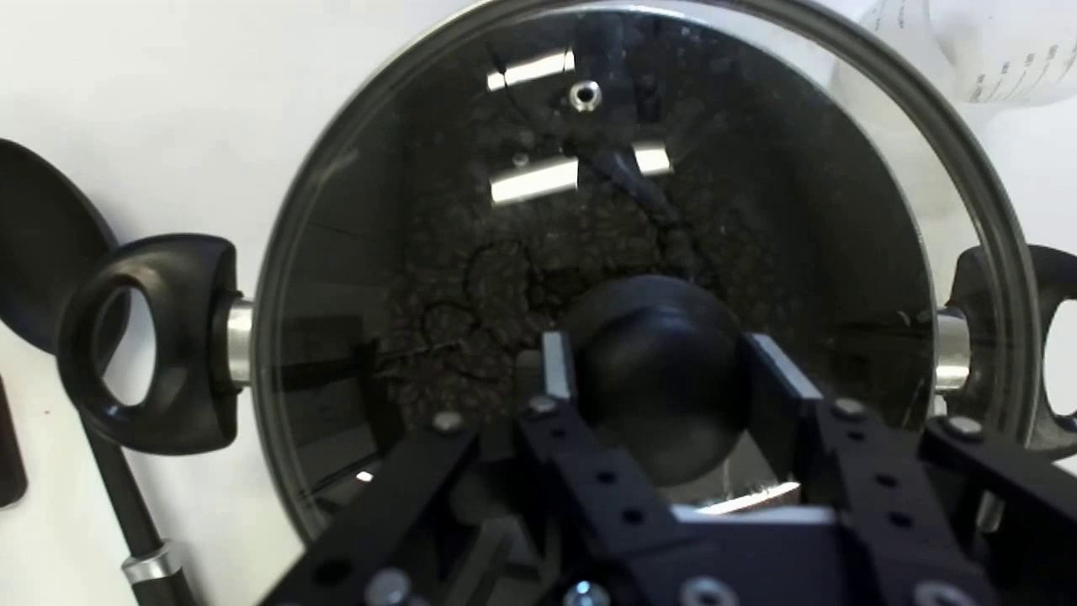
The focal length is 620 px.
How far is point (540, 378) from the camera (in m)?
0.147
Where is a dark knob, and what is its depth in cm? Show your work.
Location: (656, 396)
Edges: (643, 275), (683, 483)
Span in the image = √((683 − 643)² + (483 − 275)²) = 212 px
Real span ≈ 5.9 cm
Distance = focal length × real span ÷ span in the image = 620 × 5.9 ÷ 212 = 17.3 cm
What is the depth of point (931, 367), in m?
0.217
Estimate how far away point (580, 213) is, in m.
0.218
